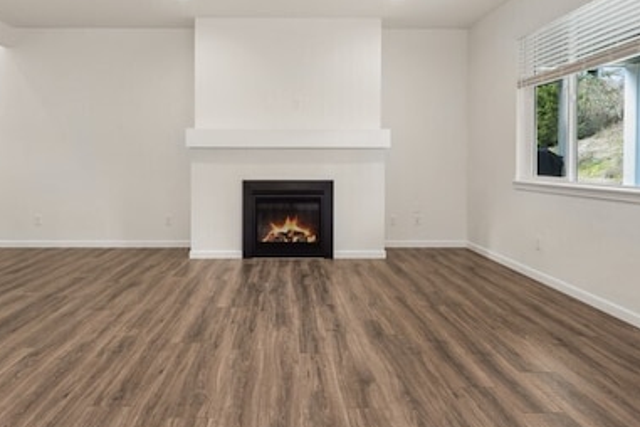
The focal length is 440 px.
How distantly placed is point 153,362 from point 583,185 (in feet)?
10.8

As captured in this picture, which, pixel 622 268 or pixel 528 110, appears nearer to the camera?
pixel 622 268

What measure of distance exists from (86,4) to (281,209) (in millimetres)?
3054

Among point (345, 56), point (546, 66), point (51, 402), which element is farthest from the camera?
point (345, 56)

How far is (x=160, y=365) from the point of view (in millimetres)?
2279

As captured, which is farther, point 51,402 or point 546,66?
point 546,66

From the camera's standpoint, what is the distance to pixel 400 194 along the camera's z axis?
18.5ft

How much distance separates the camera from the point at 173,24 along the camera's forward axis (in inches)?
196

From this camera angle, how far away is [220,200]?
16.2ft

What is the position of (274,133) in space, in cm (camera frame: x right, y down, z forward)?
(-53, -92, 481)

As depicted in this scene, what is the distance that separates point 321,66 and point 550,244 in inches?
115

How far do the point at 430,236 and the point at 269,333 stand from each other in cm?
346

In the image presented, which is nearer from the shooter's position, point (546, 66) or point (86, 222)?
point (546, 66)

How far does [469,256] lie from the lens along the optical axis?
5186 millimetres

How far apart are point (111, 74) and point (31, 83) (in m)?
1.02

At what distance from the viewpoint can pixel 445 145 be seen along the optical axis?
222 inches

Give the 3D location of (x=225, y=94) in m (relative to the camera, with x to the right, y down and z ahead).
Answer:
(-1.10, -1.38, 4.85)

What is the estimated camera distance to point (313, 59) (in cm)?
490

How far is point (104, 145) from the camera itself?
5.27m

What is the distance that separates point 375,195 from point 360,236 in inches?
19.4

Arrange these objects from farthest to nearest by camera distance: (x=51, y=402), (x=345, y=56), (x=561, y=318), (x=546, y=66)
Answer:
(x=345, y=56) > (x=546, y=66) > (x=561, y=318) > (x=51, y=402)

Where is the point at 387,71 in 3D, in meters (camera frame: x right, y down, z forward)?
(0.83, -1.83, 5.48)

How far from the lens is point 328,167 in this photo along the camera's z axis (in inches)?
197
